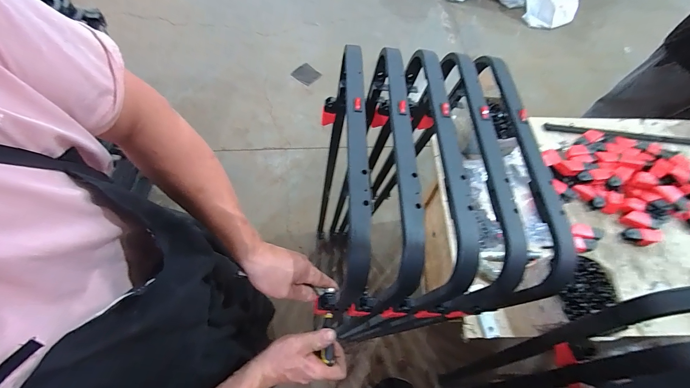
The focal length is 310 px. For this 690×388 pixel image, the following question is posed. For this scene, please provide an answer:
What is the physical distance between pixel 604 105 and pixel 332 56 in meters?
1.557

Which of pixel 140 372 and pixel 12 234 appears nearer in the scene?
pixel 12 234

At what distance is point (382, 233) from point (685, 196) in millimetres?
1054

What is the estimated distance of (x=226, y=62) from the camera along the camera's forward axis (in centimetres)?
229.5

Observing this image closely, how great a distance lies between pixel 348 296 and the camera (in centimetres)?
51.5

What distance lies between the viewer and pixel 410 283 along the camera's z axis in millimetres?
447

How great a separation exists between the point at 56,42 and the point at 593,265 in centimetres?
90.6

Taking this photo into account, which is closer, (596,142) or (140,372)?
(140,372)

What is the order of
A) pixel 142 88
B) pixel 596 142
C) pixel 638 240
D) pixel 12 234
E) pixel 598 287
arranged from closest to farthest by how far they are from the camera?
1. pixel 12 234
2. pixel 142 88
3. pixel 598 287
4. pixel 638 240
5. pixel 596 142

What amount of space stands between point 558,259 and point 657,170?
628 mm

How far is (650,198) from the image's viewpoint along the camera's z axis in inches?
30.40

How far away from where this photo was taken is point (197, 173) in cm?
41.4

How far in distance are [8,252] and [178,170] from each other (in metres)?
0.209

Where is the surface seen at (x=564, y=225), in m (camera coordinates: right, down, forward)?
(0.312, 0.045, 0.436)

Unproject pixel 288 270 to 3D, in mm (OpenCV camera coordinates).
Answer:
(-86, 117, 467)

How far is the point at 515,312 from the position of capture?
656 mm

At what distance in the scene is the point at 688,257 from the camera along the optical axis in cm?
74.9

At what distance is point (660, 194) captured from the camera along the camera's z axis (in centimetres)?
76.8

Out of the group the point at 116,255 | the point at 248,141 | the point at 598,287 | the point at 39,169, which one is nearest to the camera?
the point at 39,169

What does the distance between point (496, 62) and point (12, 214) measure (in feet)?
2.338

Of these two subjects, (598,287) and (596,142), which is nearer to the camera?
(598,287)

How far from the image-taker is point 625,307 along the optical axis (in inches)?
17.73

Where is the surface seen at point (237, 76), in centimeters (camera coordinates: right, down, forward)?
(-77.8, -85.2, 222.9)
